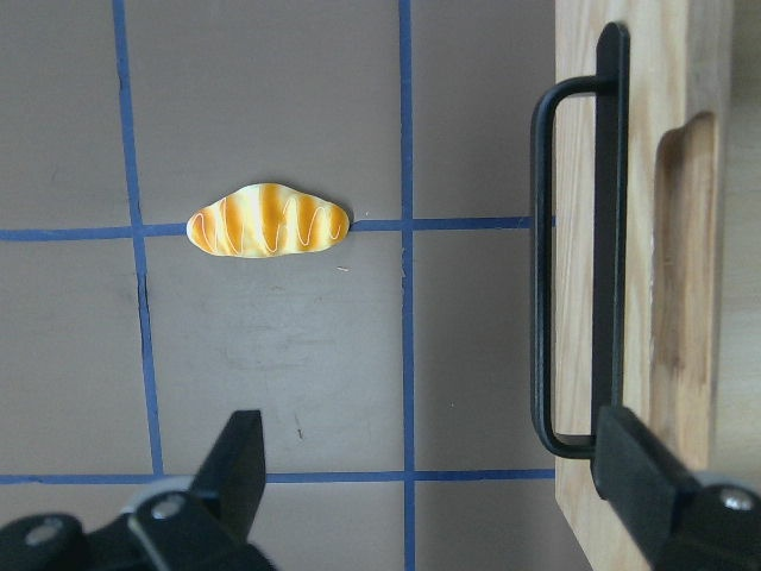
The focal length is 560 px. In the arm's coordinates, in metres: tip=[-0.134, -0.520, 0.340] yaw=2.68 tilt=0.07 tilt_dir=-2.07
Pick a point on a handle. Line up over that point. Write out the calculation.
Handle: at (609, 83)
Going straight down, the gripper lands at: (411, 273)
Offset right in the image ≈ 0.078 m
Offset up in the image ≈ 0.109 m
Image right, in the arm's axes = (cos(yaw), sin(yaw)) = (cos(2.68), sin(2.68)) = (-0.895, 0.445)
Image up, in the arm's axes = (-sin(yaw), cos(yaw)) = (-0.445, -0.895)
Move = offset right * image right + offset up * image up = 0.078 * (-0.895, 0.445) + 0.109 * (-0.445, -0.895) = (-0.118, -0.063) m
Goal = tip + move = (-0.134, -0.520) + (-0.118, -0.063) = (-0.252, -0.583) m
Distance to move = sqrt((-0.118)^2 + (-0.063)^2) = 0.134 m
Lined up before the move (within 0.02 m)? 0.134 >= 0.02, so no
